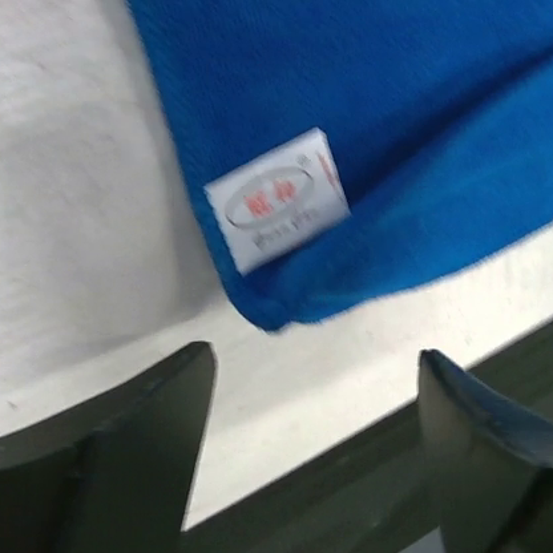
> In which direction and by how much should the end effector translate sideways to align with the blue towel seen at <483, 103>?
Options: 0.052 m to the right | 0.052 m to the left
0.052 m to the right
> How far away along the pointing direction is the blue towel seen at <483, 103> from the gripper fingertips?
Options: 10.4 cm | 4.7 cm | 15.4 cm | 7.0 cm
7.0 cm
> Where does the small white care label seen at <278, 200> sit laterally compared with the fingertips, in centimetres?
1.1 cm to the left
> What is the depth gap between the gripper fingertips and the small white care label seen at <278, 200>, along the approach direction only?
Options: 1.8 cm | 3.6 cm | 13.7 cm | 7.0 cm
3.6 cm
